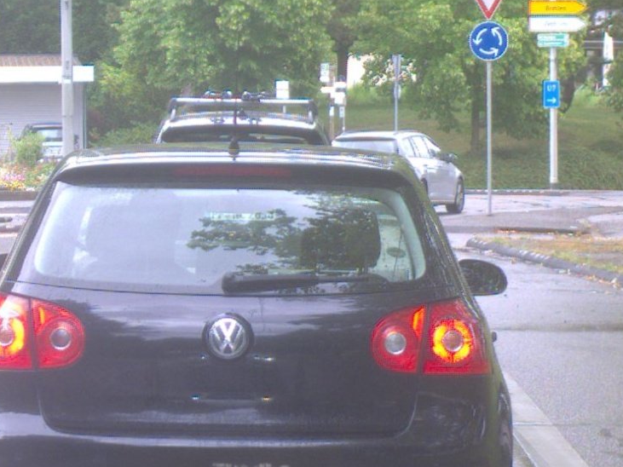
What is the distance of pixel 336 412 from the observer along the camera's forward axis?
8.32 meters

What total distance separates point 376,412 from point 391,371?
306mm

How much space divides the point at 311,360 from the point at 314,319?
145 mm

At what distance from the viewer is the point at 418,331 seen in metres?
8.25

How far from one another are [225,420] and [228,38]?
232 ft

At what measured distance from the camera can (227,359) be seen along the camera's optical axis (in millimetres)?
8179

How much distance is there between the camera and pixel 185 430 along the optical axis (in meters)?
8.18

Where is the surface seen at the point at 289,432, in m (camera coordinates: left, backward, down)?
(0.06, -8.24, 0.56)

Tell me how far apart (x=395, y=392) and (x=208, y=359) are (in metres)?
0.55

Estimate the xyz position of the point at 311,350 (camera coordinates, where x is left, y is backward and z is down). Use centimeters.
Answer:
(0, -828, 33)

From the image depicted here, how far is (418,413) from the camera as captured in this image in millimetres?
8302

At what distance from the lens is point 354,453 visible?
8251mm

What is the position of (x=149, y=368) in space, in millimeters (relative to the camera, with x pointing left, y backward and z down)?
(459, -8269, 380)

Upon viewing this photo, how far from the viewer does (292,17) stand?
78508 mm

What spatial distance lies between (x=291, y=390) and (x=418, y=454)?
0.40m

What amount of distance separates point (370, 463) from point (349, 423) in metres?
0.13

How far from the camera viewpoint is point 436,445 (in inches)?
326

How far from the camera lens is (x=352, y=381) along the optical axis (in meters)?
8.30
